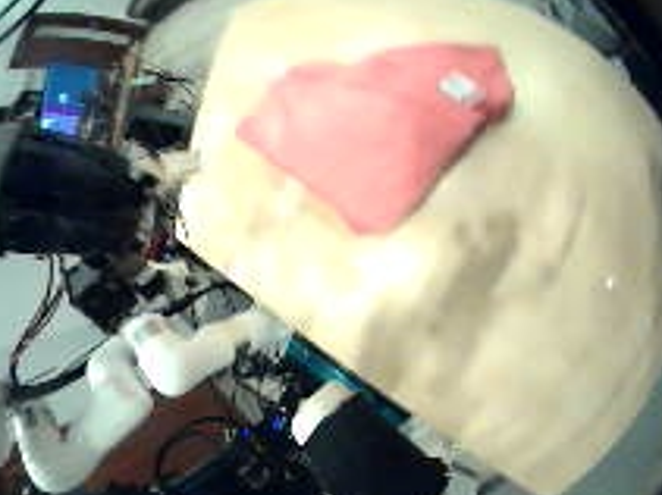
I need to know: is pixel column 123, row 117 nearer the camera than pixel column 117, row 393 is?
no

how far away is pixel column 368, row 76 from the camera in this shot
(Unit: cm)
31.7

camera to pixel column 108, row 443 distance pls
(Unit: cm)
17.0

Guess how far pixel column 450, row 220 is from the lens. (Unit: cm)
33.4

